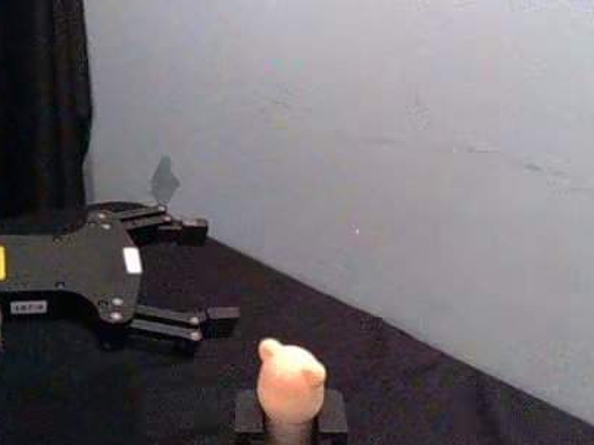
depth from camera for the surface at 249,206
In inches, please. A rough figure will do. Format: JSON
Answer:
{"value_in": 27}
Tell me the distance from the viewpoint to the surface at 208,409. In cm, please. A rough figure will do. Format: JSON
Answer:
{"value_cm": 41}
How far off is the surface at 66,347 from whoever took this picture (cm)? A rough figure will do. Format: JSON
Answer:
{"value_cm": 47}
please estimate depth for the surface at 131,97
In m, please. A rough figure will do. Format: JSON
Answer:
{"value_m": 0.81}
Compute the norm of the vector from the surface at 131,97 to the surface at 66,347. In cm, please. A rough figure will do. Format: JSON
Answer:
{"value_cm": 45}
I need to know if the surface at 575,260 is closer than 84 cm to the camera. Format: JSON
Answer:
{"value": true}
